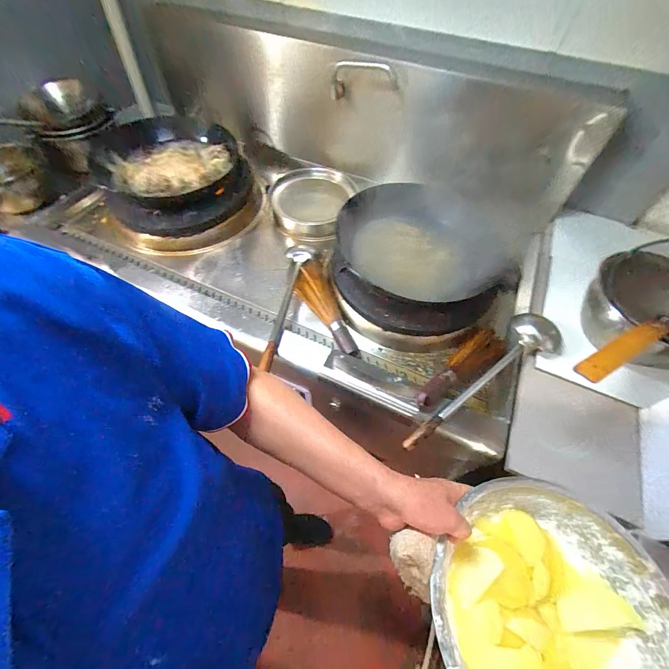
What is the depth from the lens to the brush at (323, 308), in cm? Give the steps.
Opposite edges: (309, 259), (352, 356)
Actual size across the line of sight ≈ 29.1 cm
Size in pixels = √((352 - 309)² + (356 - 259)²) = 106 px
Focal length ≈ 320 px
Depth = focal length · actual size / size in pixels = 320 · 29.1 / 106 = 87.8 cm
